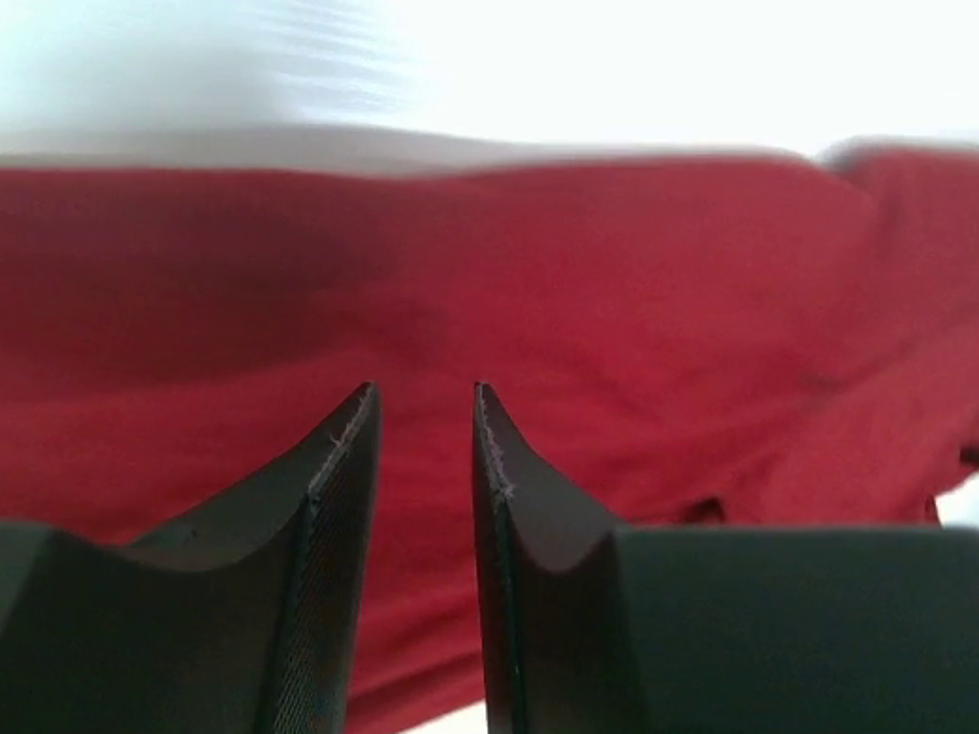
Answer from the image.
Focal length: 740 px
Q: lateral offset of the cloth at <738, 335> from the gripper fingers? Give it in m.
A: Right 0.095 meters
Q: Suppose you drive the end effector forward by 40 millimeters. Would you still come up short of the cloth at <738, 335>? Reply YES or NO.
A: YES
